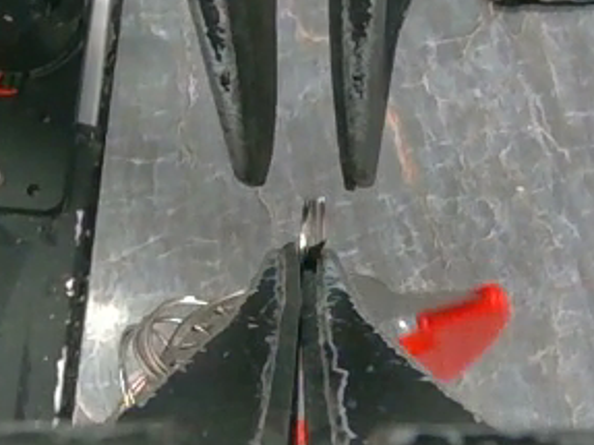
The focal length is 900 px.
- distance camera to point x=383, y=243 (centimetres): 47.7
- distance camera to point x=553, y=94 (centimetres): 52.4
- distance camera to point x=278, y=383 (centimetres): 9.1
